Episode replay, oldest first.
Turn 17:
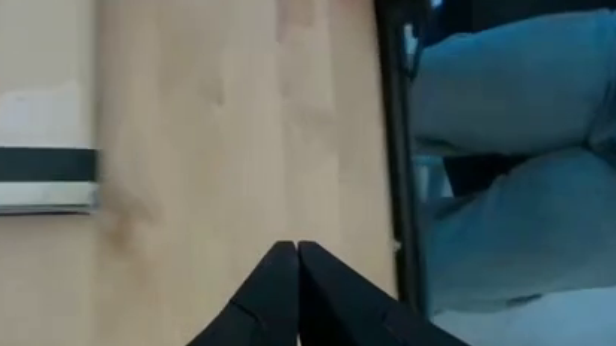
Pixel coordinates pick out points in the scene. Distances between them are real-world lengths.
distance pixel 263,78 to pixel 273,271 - 0.31 meters
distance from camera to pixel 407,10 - 0.43 meters
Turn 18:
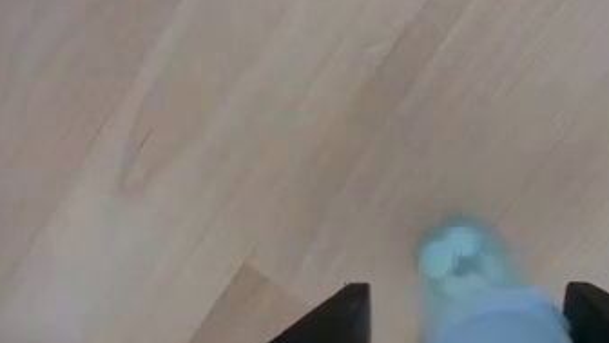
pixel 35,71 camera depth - 0.16 meters
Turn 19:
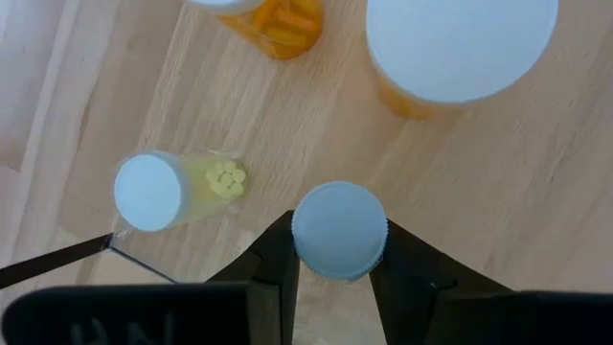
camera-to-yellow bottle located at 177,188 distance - 0.10 meters
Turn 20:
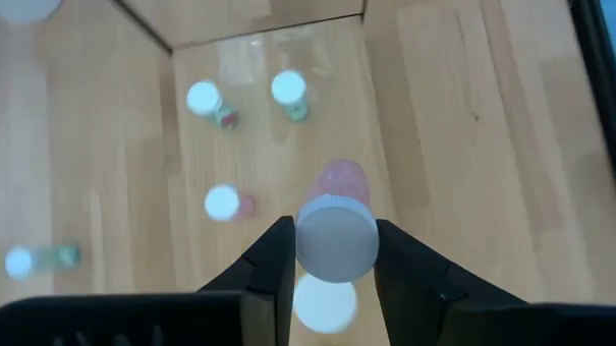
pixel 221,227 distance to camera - 0.31 meters
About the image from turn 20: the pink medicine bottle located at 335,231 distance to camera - 0.09 meters
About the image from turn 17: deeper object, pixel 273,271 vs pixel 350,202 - Pixel 350,202
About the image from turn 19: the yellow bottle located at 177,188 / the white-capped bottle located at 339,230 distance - 0.05 meters
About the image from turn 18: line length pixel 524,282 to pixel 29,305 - 0.13 meters
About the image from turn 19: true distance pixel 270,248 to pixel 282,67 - 0.11 meters
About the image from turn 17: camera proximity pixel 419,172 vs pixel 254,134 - Pixel 254,134
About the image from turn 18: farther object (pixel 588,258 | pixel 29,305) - Pixel 29,305
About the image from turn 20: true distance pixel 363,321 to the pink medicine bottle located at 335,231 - 0.23 meters
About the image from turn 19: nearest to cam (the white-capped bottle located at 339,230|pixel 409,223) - The white-capped bottle located at 339,230
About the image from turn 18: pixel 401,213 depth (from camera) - 0.15 meters
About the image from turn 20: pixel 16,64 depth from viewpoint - 0.40 meters
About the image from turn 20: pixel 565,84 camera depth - 0.35 meters
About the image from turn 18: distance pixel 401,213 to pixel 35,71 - 0.10 meters
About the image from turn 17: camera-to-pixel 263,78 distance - 0.38 meters
